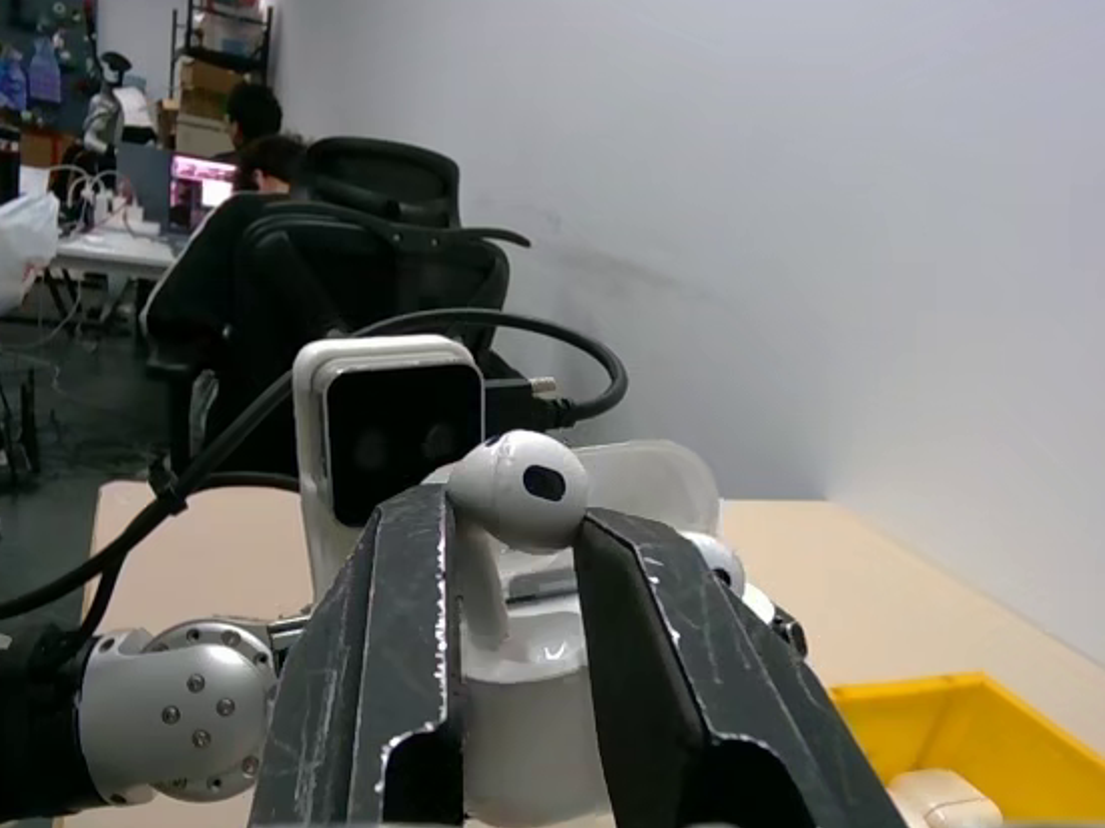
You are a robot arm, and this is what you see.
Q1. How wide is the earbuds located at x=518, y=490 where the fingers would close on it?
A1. 1.7cm

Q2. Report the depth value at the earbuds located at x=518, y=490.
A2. 9.6cm

